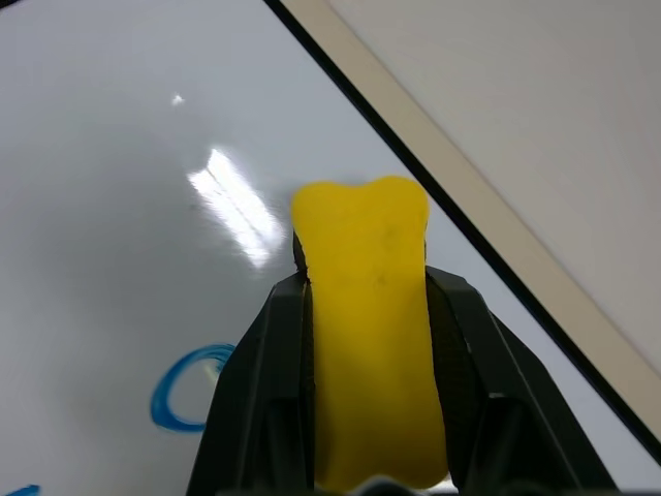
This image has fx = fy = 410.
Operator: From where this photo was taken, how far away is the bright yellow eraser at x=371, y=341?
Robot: 8.3 cm
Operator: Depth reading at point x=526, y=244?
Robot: 11.8 cm
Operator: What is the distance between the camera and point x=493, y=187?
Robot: 12.2 cm
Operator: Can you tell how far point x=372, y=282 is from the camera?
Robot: 8.8 cm
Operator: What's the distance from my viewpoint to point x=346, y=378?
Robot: 8.0 cm
